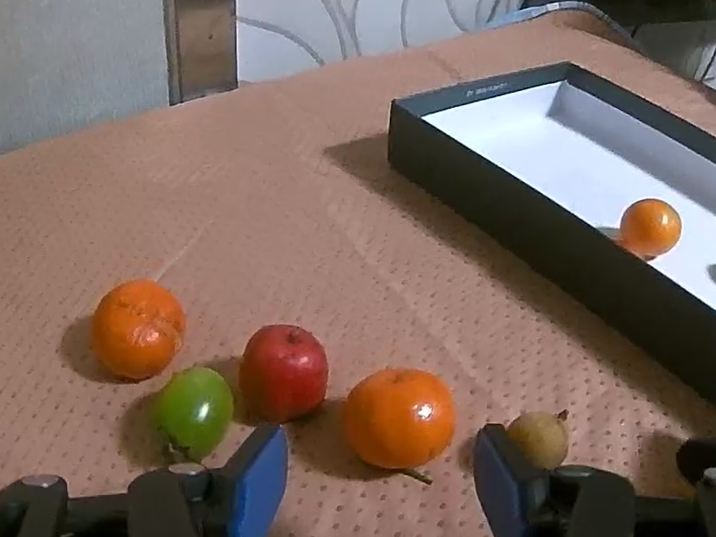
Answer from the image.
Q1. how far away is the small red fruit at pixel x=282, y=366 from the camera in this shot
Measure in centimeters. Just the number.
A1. 23.4

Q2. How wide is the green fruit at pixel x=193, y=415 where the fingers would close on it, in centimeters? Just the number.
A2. 2.6

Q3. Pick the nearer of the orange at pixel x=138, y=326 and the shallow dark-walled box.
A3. orange

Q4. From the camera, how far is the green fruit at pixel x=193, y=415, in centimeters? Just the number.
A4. 21.8

